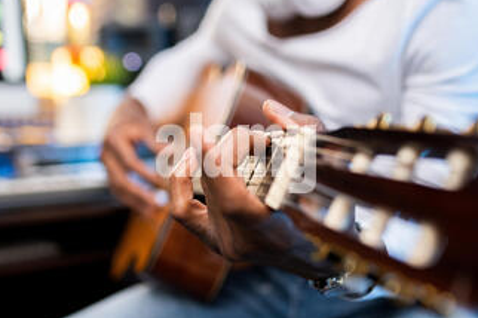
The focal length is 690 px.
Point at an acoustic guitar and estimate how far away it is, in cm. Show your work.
Pixel: (162, 229)
Opposite edges: (159, 277), (248, 72)
Span in the image = √((248 - 159)² + (277 - 72)²) = 223 px
Physical span ≈ 30.6 cm
Distance = focal length · physical span / span in the image = 690 · 30.6 / 223 = 94.7 cm
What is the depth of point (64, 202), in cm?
116.3
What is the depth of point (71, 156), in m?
1.299
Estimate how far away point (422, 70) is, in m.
0.757
